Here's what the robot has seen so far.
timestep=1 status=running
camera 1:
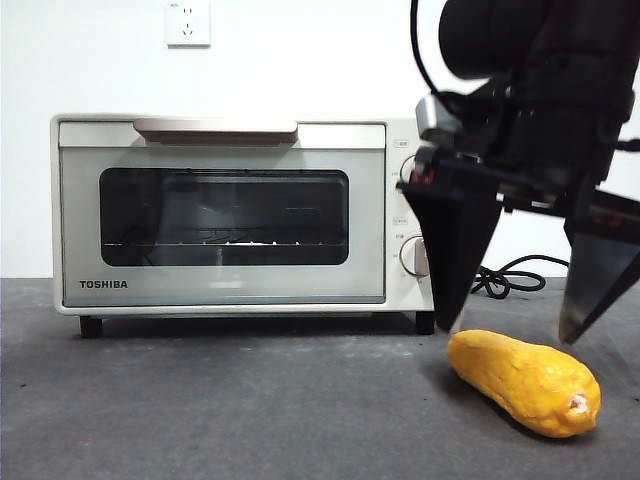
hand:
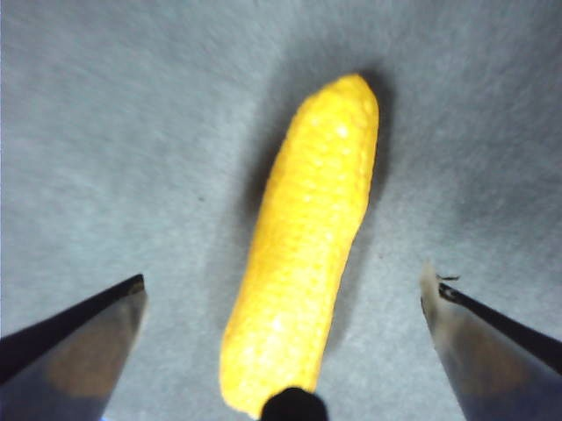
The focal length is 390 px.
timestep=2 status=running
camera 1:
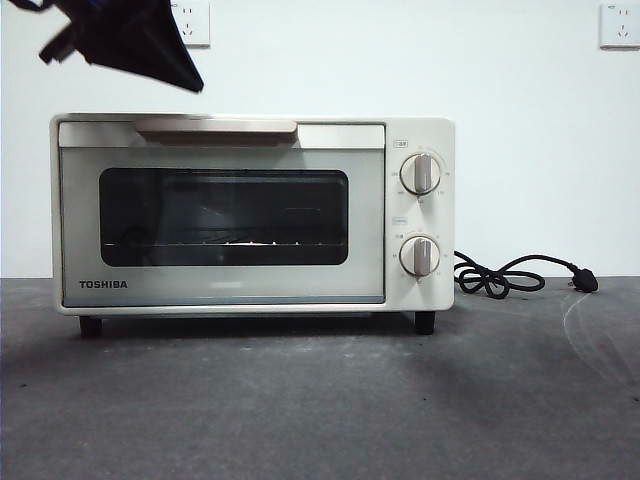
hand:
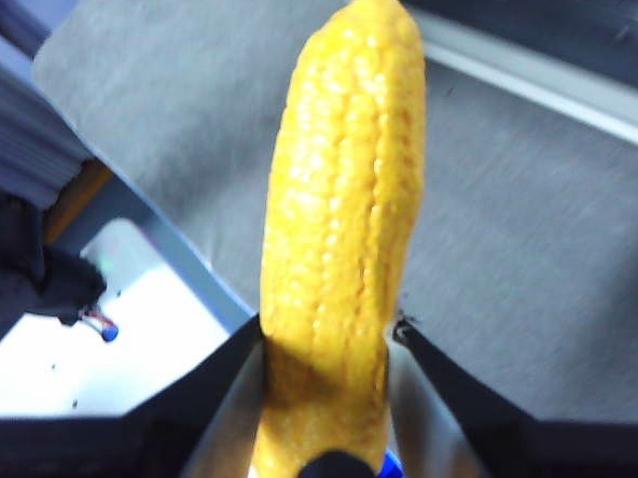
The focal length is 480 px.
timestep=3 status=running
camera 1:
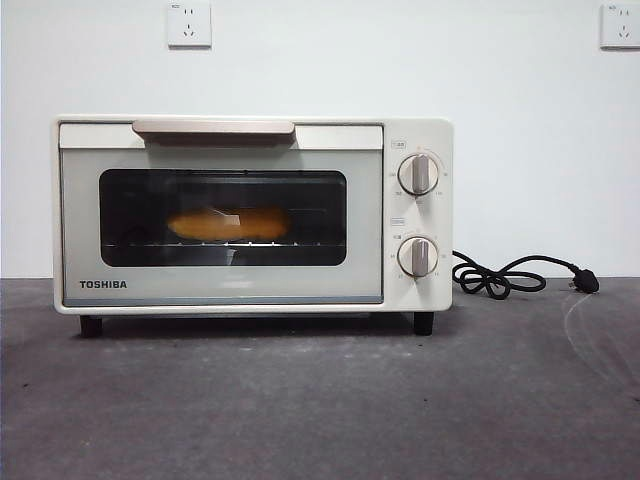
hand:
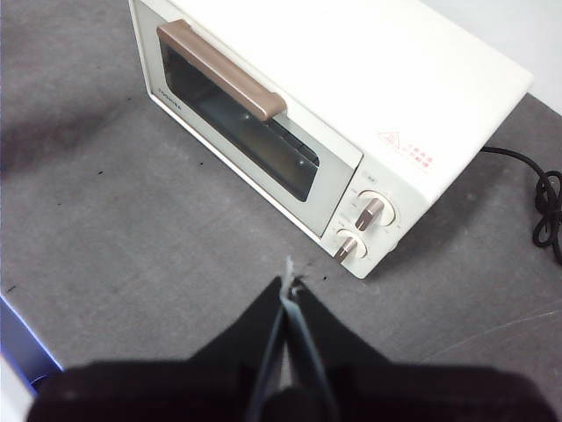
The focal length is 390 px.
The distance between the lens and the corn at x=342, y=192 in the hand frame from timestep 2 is 10.2 cm.
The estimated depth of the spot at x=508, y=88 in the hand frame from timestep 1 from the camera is 14.9 cm.
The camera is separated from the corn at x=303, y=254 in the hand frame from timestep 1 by 13.9 cm.
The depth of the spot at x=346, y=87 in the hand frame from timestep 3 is 33.2 cm.
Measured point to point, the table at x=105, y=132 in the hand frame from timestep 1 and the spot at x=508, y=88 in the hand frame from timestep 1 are 16.5 cm apart.
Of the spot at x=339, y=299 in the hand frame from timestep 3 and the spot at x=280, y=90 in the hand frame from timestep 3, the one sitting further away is the spot at x=339, y=299 in the hand frame from timestep 3.
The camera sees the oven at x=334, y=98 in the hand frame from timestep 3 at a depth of 32.3 cm.
